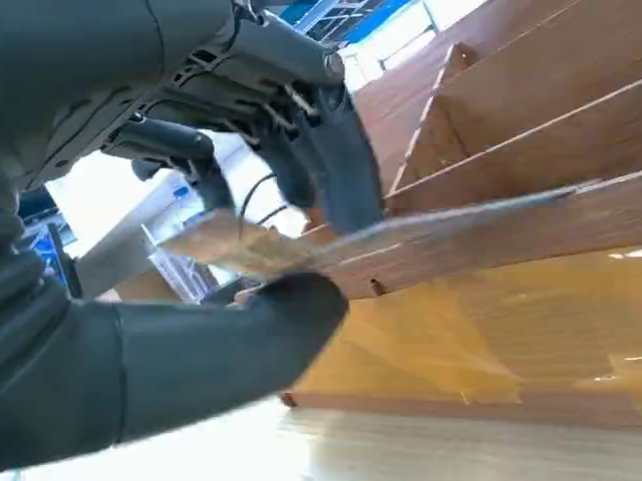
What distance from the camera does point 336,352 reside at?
18.1 cm

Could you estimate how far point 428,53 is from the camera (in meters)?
0.253

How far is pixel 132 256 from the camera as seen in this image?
3.049ft

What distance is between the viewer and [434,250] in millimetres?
127

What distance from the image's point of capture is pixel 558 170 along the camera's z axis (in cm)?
12.9

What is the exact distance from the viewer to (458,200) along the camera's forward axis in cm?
14.9

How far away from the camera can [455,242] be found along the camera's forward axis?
122 mm

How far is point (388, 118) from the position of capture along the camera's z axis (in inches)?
11.19

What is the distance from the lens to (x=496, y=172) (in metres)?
0.139
